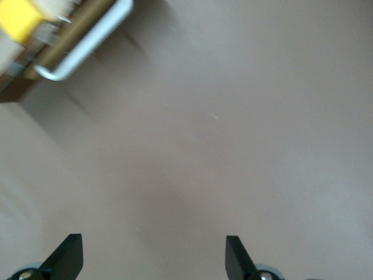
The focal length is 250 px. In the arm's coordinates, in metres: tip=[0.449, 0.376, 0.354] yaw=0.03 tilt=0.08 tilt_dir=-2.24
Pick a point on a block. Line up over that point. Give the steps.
Block: pixel (14, 16)
Spot straight below the gripper: (174, 150)
Gap right in the image ≈ -0.216 m
Gap up in the image ≈ 0.217 m
Image right, in the arm's axes = (cos(yaw), sin(yaw)) = (cos(0.03), sin(0.03)) = (1.000, 0.030)
Image up, in the arm's axes = (-sin(yaw), cos(yaw)) = (-0.030, 1.000)
Move = gap right · image right + gap up · image up = -0.216 · (1.000, 0.030) + 0.217 · (-0.030, 1.000) = (-0.223, 0.211) m
Target = tip + move = (0.449, 0.376) + (-0.223, 0.211) = (0.226, 0.587) m
Length of the move = √((-0.223)² + 0.211²) = 0.307 m
Lined up before the move (within 0.02 m)? 0.307 ≥ 0.02, so no
